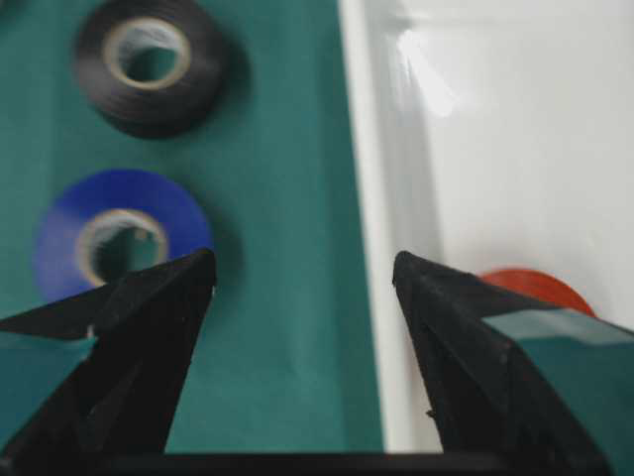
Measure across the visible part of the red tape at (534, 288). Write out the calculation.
Actual size ≈ 4.2 cm
Opposite edges: (492, 269), (587, 301)
Size in the image = √((587 − 492)² + (301 − 269)²) = 100 px
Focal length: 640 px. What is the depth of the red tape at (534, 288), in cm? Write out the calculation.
Distance = focal length × actual size ÷ size in the image = 640 × 4.2 ÷ 100 = 26.9 cm
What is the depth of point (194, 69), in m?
0.298
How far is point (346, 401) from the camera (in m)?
0.278
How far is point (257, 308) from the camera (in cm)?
28.8
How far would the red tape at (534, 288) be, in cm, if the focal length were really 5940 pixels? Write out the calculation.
Distance = focal length × actual size ÷ size in the image = 5940 × 4.2 ÷ 100 = 249.5 cm
